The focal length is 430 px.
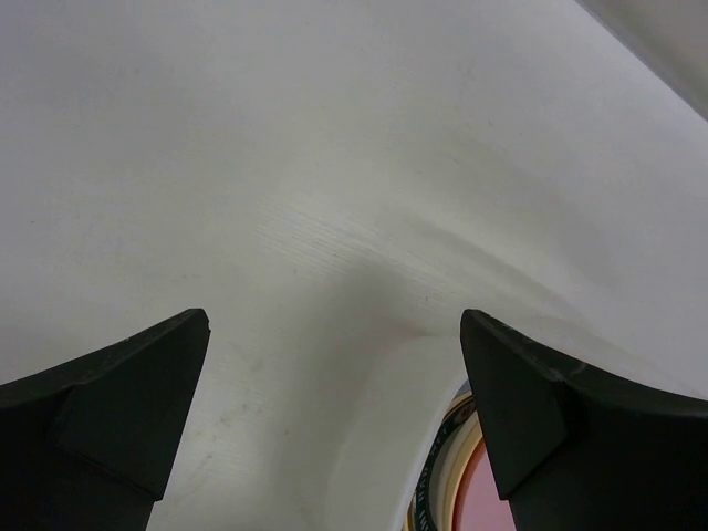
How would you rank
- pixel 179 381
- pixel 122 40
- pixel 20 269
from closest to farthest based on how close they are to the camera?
pixel 179 381 < pixel 20 269 < pixel 122 40

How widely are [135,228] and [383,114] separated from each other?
243 mm

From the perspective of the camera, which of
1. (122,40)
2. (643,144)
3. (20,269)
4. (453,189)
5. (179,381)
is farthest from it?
(643,144)

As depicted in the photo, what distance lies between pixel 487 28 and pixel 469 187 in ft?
0.586

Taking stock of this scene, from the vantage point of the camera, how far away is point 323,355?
1.264 ft

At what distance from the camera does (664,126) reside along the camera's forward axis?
57.8 centimetres

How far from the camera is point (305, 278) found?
0.380 meters

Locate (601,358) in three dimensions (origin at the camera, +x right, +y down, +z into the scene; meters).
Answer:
(0.299, 0.107, 0.526)

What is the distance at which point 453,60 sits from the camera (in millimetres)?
447

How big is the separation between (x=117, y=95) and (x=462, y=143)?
12.50 inches

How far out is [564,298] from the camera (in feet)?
1.642

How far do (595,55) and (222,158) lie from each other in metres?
0.475

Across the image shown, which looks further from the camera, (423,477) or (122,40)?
(423,477)

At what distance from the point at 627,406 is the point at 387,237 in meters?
0.351

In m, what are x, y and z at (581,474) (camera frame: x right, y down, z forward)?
(0.038, 0.035, 0.073)

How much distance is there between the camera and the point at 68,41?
31.3 centimetres

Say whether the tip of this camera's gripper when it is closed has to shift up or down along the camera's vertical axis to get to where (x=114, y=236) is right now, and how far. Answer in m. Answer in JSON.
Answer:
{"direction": "up", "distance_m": 0.043}

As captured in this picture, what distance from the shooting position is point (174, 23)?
13.45 inches

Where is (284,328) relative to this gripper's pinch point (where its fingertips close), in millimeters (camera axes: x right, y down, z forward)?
(-56, 32, 223)

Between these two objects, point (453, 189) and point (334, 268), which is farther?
point (453, 189)

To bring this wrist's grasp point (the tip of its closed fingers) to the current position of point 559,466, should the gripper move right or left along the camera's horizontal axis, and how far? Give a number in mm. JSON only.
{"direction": "right", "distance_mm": 44}

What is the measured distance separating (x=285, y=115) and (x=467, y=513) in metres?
0.366

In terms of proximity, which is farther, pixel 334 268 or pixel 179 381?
pixel 334 268

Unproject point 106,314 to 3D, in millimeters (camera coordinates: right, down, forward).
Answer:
(-186, 32, 320)

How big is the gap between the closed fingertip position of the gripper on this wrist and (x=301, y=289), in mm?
233

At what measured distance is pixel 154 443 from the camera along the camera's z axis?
10.7cm

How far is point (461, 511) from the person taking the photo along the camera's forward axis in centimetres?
34.2
